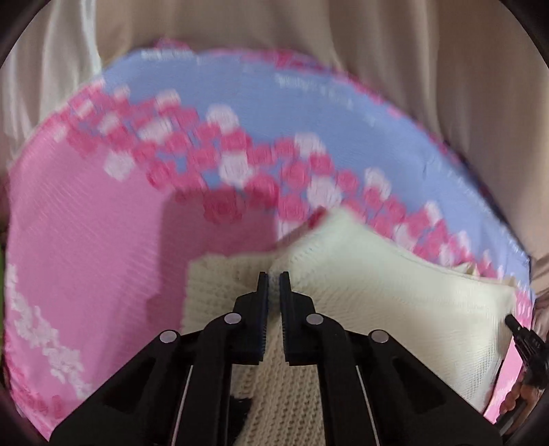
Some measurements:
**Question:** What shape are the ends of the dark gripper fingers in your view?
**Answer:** They are comb-like, with several thin prongs that have rounded tips.

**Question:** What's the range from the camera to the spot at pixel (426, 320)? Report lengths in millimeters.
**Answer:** The camera is separated from the spot at pixel (426, 320) by 159 mm.

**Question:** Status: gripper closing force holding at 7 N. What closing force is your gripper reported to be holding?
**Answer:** The gripper is reported to be holding a closing force of 7 N.

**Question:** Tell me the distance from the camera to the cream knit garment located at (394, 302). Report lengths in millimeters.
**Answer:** By my estimate, the cream knit garment located at (394, 302) is 158 mm from the camera.

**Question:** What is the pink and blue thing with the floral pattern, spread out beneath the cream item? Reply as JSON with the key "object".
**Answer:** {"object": "floral patterned cloth"}

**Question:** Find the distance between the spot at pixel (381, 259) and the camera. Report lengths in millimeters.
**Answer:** The camera is separated from the spot at pixel (381, 259) by 167 mm.

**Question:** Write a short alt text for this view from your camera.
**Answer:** A dark pronged gripper reaches over a cream-coloured fabric item lying on a pink and blue floral cloth.

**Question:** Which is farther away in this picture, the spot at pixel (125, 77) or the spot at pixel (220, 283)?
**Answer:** Comparing how far the spot at pixel (125, 77) and the spot at pixel (220, 283) are from the camera, the farther is the spot at pixel (125, 77).

